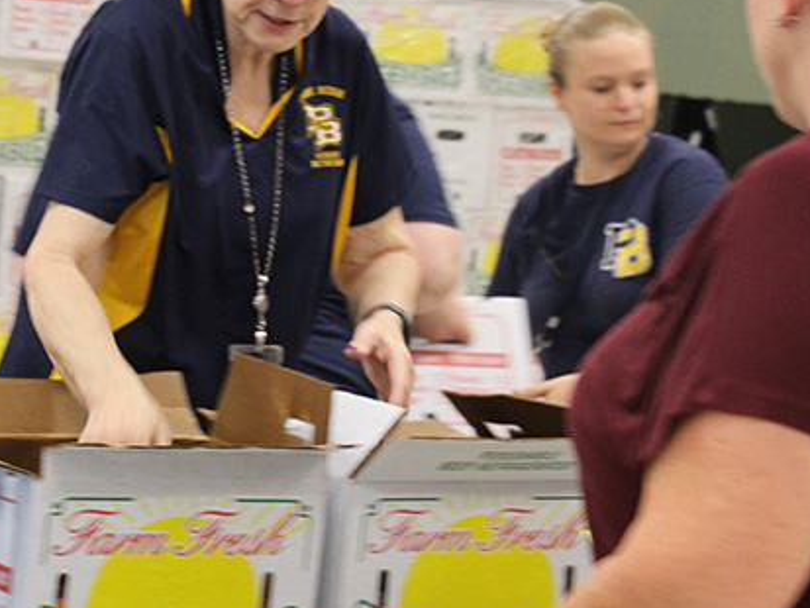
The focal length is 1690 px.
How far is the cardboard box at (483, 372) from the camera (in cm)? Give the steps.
Edges: (466, 296), (466, 433)
Real size ~ 22.7 cm
Size in pixels = 433 - 296 = 137 px
Distance = focal length * real size / size in pixels = 1690 * 22.7 / 137 = 280.0 cm
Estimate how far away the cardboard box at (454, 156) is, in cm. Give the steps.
Edges: (456, 103), (456, 211)
Real size ~ 34.9 cm
Size in pixels = 211 - 103 = 108 px
Distance = focal length * real size / size in pixels = 1690 * 34.9 / 108 = 546.1 cm
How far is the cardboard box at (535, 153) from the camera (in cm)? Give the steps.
Edges: (504, 107), (504, 212)
Real size ~ 34.7 cm
Size in pixels = 212 - 107 = 105 px
Distance = focal length * real size / size in pixels = 1690 * 34.7 / 105 = 558.5 cm
